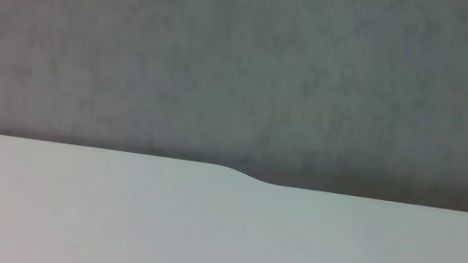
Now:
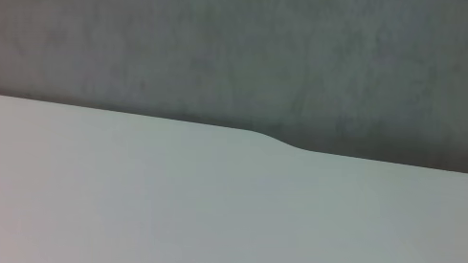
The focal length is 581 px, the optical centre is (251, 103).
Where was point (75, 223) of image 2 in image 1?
out of view
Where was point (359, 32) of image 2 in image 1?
[323, 68]
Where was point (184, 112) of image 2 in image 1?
[151, 146]
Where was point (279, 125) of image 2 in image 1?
[247, 159]
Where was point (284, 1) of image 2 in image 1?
[250, 38]
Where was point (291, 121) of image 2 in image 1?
[258, 155]
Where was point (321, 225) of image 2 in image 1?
[284, 262]
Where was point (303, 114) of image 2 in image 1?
[270, 147]
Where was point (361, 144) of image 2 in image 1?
[327, 177]
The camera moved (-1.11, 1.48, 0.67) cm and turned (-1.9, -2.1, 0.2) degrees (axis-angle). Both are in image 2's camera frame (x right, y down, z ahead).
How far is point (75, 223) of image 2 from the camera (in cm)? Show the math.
Match in image 1: out of view, so can't triangulate
Depth: about 40.3 cm
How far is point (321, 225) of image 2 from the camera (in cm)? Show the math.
Match in image 1: (284, 262)
Lens distortion: small
Without the rotation = (284, 262) rotated by (1.9, 2.1, -0.2) degrees = (306, 242)
Parallax in y = 242 - 225 = 17 px
Pixels from centre = 242 - 103 = 139 px
Depth = (focal length * move down - pixels from centre * move ahead) / parallax = (581 * 1.48 - 139 * 0.67) / 17 = (859.88 - 93.13) / 17 = 766.75 / 17 = 45.1 cm
